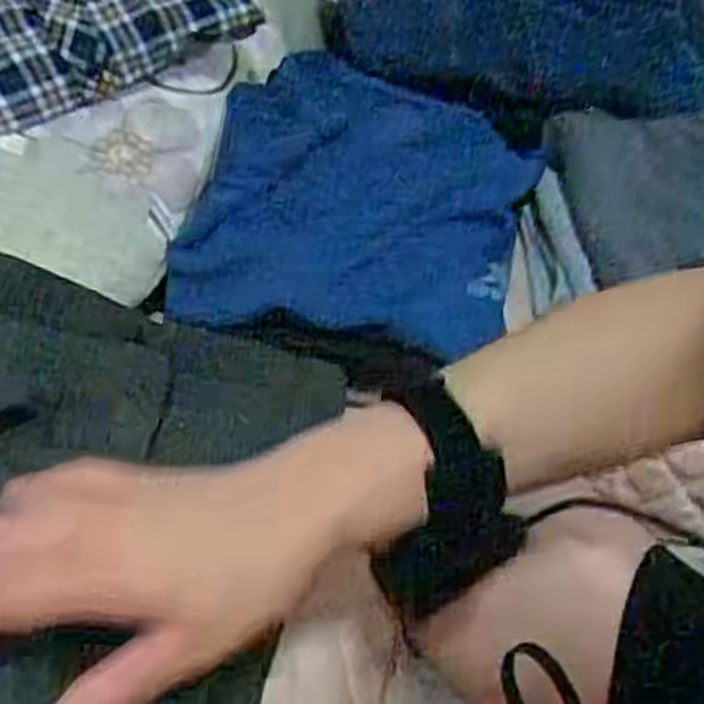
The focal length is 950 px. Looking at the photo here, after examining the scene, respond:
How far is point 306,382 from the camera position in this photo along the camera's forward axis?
0.613 m

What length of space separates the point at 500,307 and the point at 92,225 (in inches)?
10.83

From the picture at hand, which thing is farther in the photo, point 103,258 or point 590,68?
point 590,68

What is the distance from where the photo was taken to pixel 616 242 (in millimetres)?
685

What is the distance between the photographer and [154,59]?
66.2 centimetres

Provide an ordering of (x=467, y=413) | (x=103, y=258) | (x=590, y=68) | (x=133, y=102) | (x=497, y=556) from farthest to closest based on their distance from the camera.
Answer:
(x=590, y=68), (x=133, y=102), (x=103, y=258), (x=497, y=556), (x=467, y=413)

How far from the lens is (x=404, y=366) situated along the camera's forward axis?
0.627m

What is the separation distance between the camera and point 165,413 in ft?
1.883

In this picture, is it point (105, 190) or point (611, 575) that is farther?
point (105, 190)

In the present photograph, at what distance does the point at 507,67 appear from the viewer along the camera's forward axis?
0.833 metres

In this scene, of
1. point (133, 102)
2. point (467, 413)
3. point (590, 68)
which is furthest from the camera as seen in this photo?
point (590, 68)

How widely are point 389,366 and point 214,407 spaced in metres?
0.119

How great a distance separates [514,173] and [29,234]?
350 millimetres

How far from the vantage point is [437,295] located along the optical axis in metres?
0.641

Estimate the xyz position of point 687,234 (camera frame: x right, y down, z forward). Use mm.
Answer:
(247, -86, 698)

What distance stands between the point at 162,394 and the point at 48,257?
0.357 feet

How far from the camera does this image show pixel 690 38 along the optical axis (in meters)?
0.903

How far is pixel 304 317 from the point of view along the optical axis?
61.6 cm

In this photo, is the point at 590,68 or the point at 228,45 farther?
the point at 590,68

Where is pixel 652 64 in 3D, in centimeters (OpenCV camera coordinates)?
(28.2, -27.0, 88.4)

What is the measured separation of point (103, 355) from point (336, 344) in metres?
0.147

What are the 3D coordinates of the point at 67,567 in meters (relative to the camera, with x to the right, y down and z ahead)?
(-0.109, 0.082, 0.366)

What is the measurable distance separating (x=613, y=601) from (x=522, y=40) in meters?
0.511
